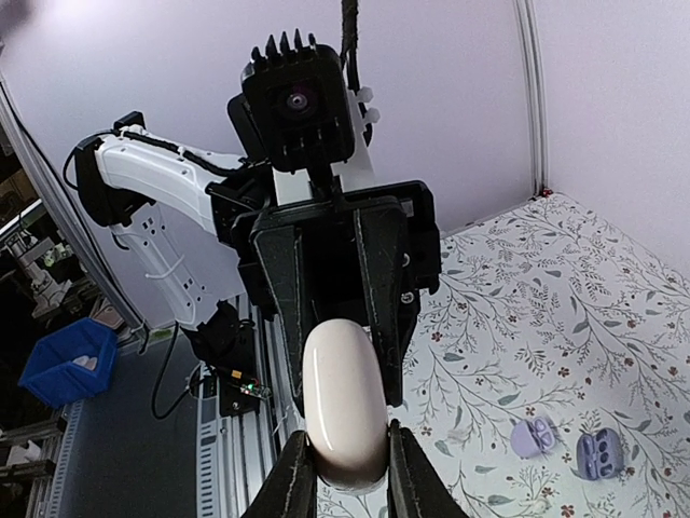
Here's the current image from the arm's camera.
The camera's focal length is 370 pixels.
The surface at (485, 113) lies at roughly 0.71 meters from the camera.
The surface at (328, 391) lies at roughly 0.09 meters from the camera.
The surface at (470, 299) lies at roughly 0.60 meters from the camera.
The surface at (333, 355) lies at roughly 0.10 meters from the camera.
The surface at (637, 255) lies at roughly 0.54 meters from the camera.
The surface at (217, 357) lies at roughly 0.53 meters from the camera.
